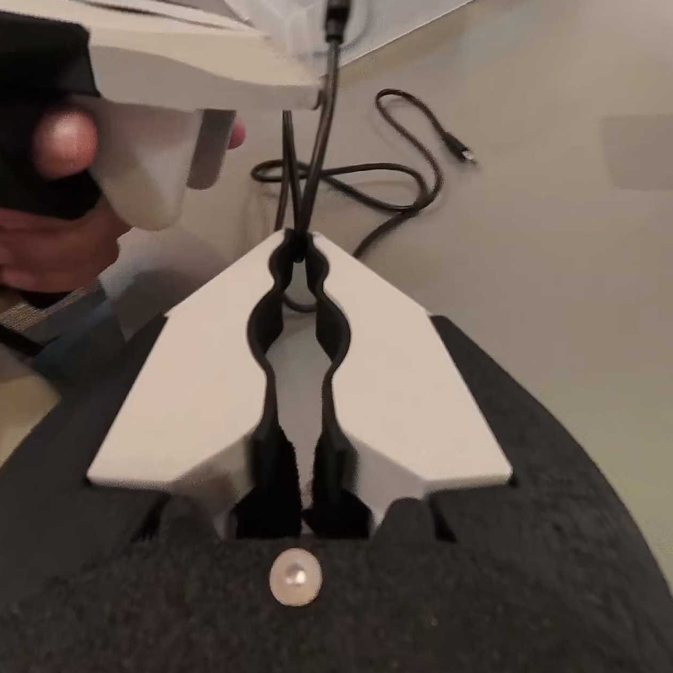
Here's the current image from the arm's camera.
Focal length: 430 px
At what distance from the camera does point (242, 298) appear (millimeters)? Answer in a sentence.
Answer: It's 99 mm away.
At what distance from the camera does point (324, 213) appear (millimeters)? Answer in a sentence.
Answer: It's 236 mm away.
At what distance from the camera does point (283, 189) appear (millimeters)? Answer in a sentence.
Answer: It's 237 mm away.
At what distance from the camera does point (477, 428) appear (millimeters)? Answer in a sentence.
Answer: It's 76 mm away.
At what distance from the camera does point (172, 398) appear (millimeters)? Answer in a sentence.
Answer: It's 76 mm away.
At what distance from the camera does point (156, 358) appear (millimeters)? Answer in a sentence.
Answer: It's 84 mm away.
Looking at this photo, what's the depth of point (163, 308) (millimeters)? Tell me briefly.
Answer: 219 mm from the camera.
